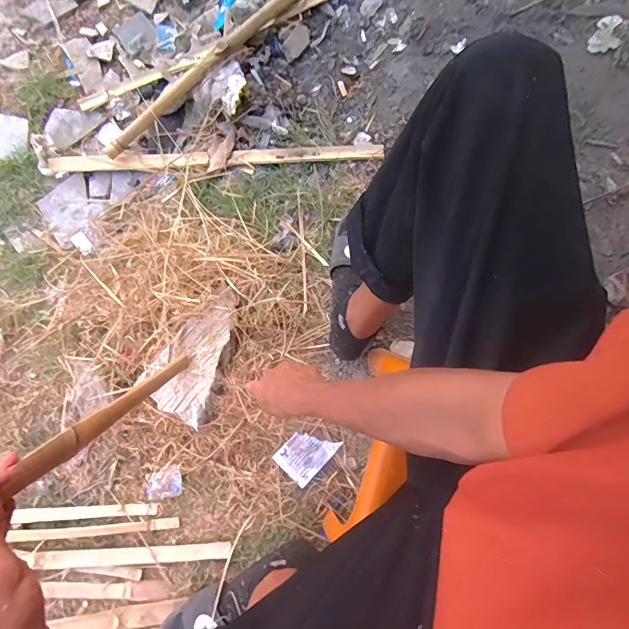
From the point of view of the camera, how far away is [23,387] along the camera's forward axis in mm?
760

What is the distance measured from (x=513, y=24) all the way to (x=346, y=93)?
0.422m

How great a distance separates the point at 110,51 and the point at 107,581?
1.065 metres

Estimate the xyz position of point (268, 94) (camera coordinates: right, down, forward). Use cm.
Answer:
(-9.7, -46.4, 86.4)

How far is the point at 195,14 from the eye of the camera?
941 millimetres

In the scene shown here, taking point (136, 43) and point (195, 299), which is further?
point (136, 43)

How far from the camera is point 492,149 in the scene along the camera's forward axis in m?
0.330

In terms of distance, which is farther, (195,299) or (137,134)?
(137,134)

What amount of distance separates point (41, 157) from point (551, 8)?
1155 mm

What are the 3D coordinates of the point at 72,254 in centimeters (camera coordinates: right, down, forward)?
(-47.9, -11.9, 81.0)

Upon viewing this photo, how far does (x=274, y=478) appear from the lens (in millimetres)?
674

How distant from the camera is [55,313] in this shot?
0.774 metres

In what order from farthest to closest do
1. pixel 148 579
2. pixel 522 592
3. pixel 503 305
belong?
pixel 148 579 > pixel 503 305 > pixel 522 592

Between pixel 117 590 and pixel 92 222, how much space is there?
2.161ft

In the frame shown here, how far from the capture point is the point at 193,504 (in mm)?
693

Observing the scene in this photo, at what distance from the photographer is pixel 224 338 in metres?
0.702

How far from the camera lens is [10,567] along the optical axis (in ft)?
0.818

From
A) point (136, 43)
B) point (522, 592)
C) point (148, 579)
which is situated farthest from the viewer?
point (136, 43)

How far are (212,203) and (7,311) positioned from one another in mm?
444

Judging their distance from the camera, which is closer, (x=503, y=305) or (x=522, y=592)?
(x=522, y=592)

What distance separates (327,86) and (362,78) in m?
0.077

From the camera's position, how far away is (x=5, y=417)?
0.743m

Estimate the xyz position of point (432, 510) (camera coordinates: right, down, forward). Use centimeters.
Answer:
(10.7, 17.8, 37.2)
